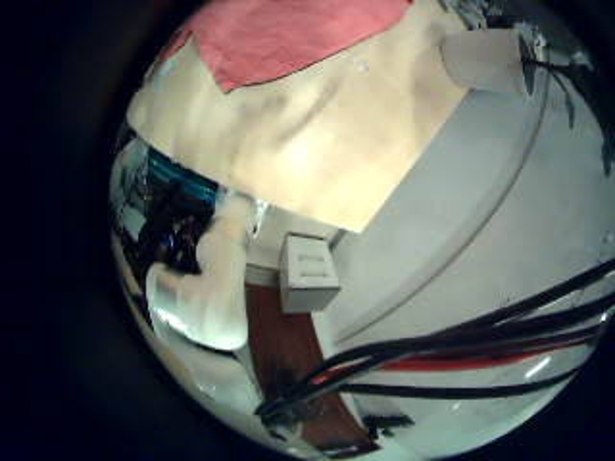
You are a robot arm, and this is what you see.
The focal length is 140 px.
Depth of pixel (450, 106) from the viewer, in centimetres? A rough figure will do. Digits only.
34
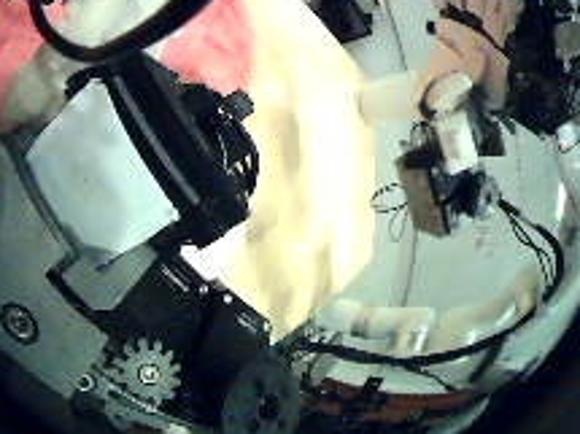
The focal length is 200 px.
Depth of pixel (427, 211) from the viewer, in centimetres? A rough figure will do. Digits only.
15
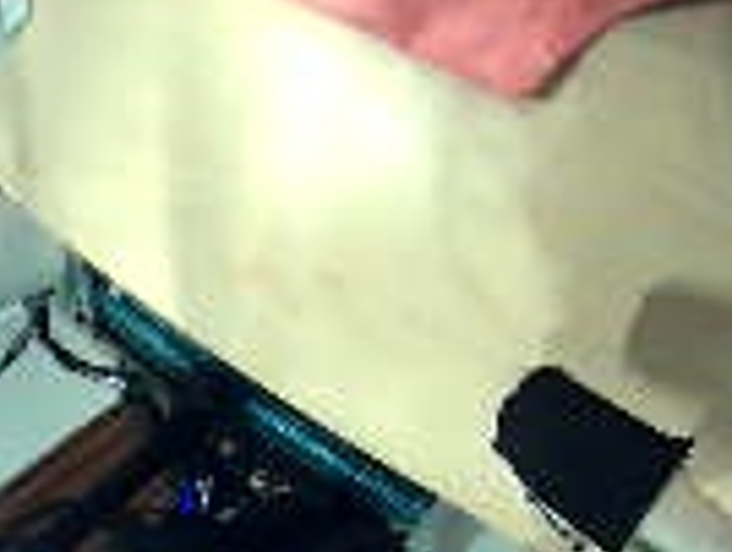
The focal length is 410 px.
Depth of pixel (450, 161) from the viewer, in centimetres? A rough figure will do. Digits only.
9
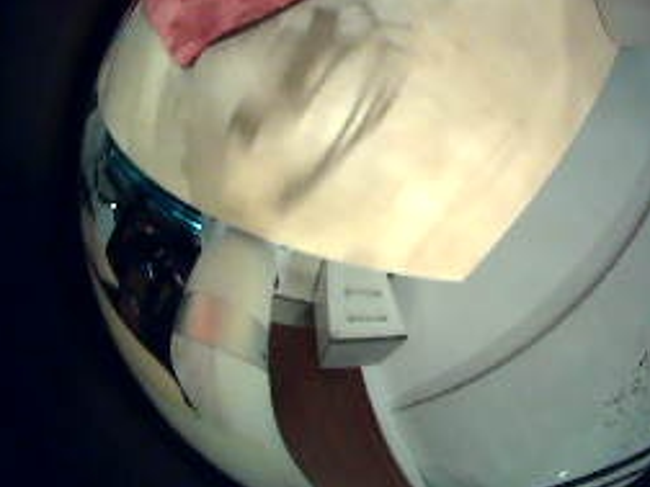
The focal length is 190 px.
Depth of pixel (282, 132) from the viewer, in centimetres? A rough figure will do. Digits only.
15
